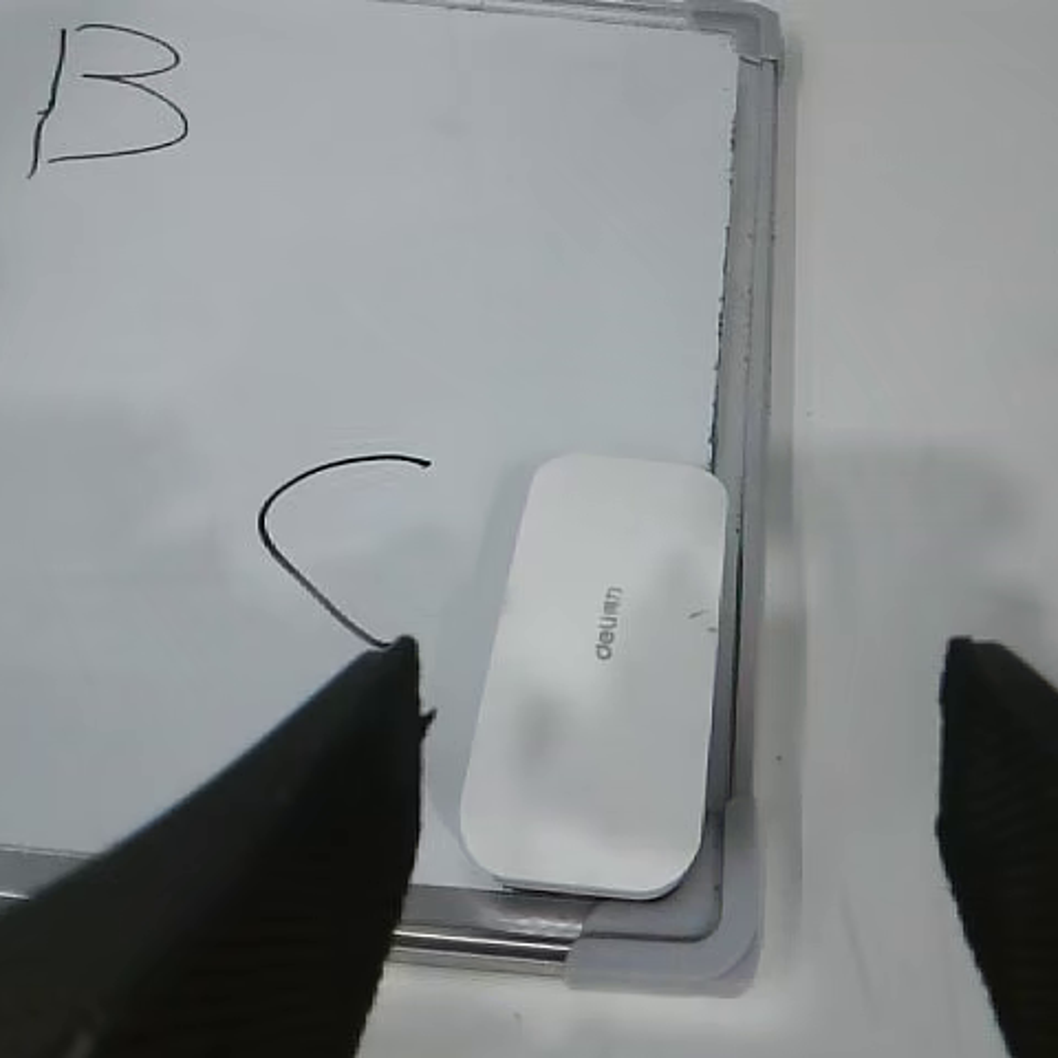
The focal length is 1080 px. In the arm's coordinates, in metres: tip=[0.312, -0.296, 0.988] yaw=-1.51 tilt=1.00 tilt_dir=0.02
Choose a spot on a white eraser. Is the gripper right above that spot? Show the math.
White eraser: at (598, 668)
Spot straight below the gripper: (619, 977)
Error right in the image ≈ -0.009 m
Error up in the image ≈ 0.072 m
Image right, in the arm's axes = (cos(yaw), sin(yaw)) = (cos(-1.51), sin(-1.51)) = (0.061, -0.998)
Image up, in the arm's axes = (-sin(yaw), cos(yaw)) = (0.998, 0.061)
Move = error right × image right + error up × image up = -0.009 × (0.061, -0.998) + 0.072 × (0.998, 0.061) = (0.071, 0.013) m
Goal = tip + move = (0.312, -0.296) + (0.071, 0.013) = (0.383, -0.283) m
Distance to move = √(0.071² + 0.013²) = 0.072 m
Lined up (within 0.02 m)? 0.072 ≥ 0.02, so no
